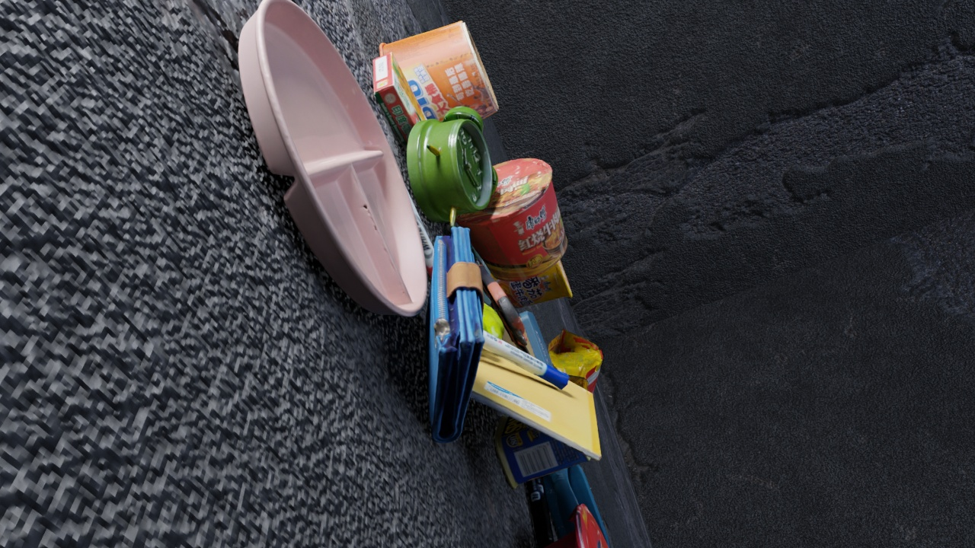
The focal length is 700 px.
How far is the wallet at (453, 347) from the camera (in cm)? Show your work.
Edges: (455, 225), (455, 439)
Physical size across the view ≈ 15.9 cm
Apparent size = 439 - 225 = 214 px
Distance from the camera = focal length · physical size / apparent size = 700 · 15.9 / 214 = 52.0 cm
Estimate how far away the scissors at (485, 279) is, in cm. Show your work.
Edges: (451, 223), (529, 351)
Physical size across the view ≈ 17.4 cm
Apparent size = √((529 - 451)² + (351 - 223)²) = 150 px
Distance from the camera = focal length · physical size / apparent size = 700 · 17.4 / 150 = 81.2 cm
